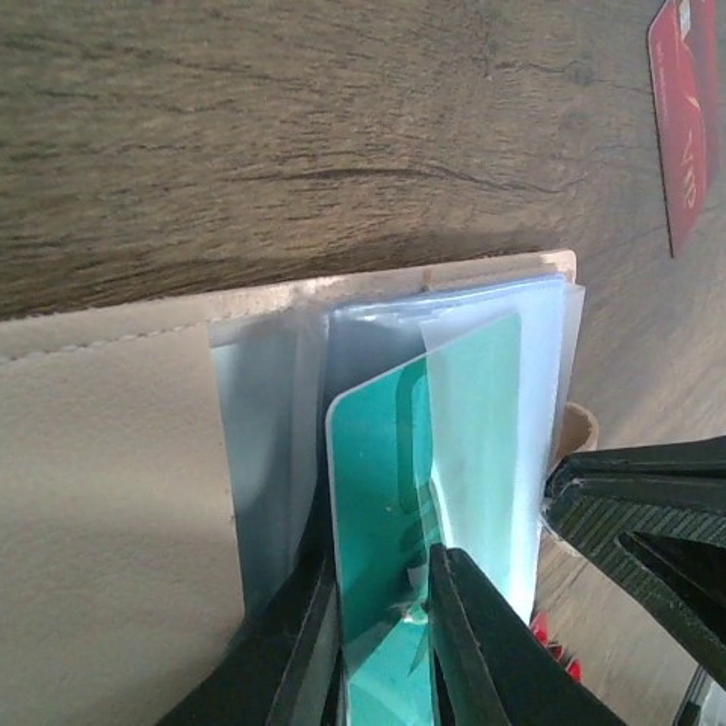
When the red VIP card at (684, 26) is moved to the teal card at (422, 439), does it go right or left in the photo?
Left.
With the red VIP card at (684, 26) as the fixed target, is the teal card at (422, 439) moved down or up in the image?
Up.
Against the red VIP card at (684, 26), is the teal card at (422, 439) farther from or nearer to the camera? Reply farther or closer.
Closer.
